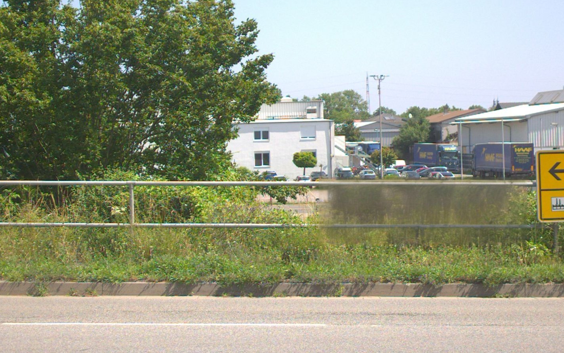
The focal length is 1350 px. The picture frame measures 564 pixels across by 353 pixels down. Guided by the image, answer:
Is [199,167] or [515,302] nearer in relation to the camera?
[515,302]

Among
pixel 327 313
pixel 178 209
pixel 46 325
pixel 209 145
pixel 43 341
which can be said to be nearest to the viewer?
pixel 43 341

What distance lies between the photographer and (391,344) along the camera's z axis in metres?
11.3

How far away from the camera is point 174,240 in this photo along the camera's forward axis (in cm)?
1906

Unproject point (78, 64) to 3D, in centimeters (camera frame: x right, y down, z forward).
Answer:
(-344, -188, 2294)

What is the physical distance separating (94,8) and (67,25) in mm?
706

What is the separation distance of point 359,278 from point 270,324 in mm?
3640

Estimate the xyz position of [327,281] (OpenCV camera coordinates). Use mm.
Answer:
(539, 1229, 16035)

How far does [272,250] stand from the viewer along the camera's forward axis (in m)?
19.1

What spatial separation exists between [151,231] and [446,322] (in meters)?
6.97

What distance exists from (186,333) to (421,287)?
15.6 feet

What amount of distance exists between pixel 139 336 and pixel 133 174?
9011 mm

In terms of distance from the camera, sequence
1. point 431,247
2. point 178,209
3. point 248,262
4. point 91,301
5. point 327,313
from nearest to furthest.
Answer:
point 327,313 < point 91,301 < point 248,262 < point 431,247 < point 178,209

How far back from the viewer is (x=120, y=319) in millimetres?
13242

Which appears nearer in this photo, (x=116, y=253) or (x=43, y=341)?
(x=43, y=341)

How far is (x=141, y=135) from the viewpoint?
23.6 metres

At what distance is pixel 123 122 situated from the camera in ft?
74.1

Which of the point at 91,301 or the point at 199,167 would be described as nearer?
the point at 91,301

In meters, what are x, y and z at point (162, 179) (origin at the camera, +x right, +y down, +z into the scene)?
(-1.85, 0.05, 20.97)

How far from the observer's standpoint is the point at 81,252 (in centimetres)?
1661

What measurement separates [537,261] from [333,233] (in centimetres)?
350

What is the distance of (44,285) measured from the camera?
16122 mm

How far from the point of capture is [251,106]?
868 inches
